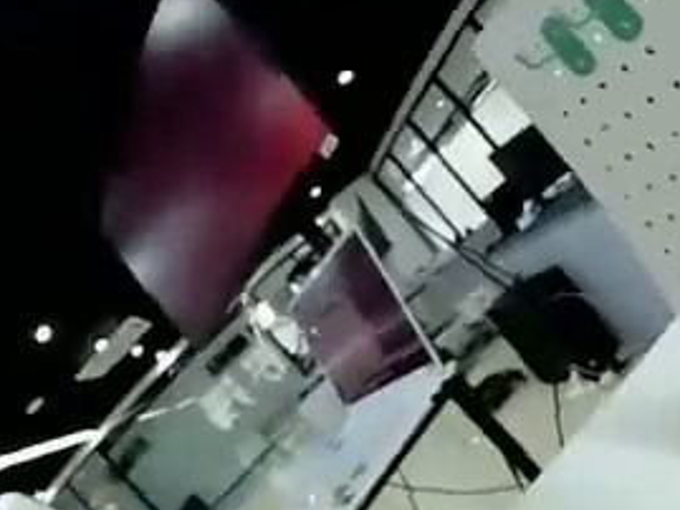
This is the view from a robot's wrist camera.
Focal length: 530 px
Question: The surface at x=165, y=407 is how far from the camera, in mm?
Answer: about 5635 millimetres

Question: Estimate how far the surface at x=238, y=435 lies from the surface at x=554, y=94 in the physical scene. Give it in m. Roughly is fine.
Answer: about 5.73 metres

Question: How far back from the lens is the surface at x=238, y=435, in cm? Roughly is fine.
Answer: about 556 centimetres

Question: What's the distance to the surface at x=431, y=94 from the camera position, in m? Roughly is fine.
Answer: about 5.17 metres

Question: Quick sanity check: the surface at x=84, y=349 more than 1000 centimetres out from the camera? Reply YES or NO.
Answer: NO

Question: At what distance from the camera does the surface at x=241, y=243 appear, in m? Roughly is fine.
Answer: about 0.76 metres

